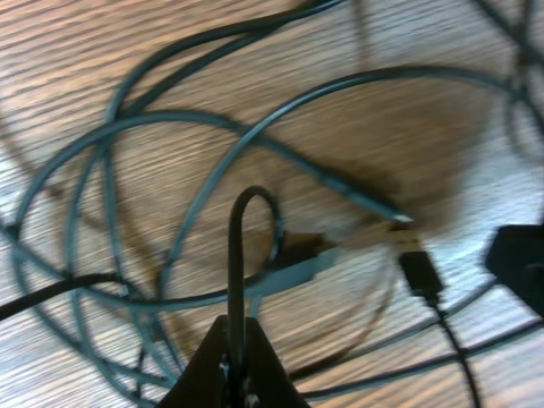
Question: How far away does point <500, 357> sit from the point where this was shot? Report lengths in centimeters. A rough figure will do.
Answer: 21

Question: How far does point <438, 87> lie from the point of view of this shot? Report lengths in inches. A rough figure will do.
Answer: 6

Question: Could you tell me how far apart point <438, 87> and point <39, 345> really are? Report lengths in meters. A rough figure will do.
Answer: 0.19

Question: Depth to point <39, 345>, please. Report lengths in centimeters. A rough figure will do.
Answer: 14

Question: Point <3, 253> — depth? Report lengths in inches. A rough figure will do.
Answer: 5

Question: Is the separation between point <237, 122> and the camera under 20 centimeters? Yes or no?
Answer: Yes

